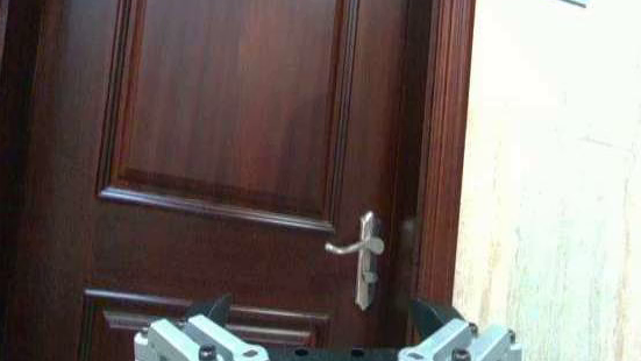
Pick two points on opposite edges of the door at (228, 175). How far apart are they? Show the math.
Physical span: about 66.0 cm
Opposite edges: (27, 167), (400, 182)
Span in pixels = sqrt((400 - 27)^2 + (182 - 167)^2) = 373 px
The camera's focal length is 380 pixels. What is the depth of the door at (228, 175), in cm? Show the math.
Distance from the camera = focal length * physical span / span in pixels = 380 * 66.0 / 373 = 67.2 cm
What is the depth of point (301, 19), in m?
0.73
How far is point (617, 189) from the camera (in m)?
0.77
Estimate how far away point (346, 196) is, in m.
0.74
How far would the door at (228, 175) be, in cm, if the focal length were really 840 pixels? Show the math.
Distance from the camera = focal length * physical span / span in pixels = 840 * 66.0 / 373 = 148.6 cm
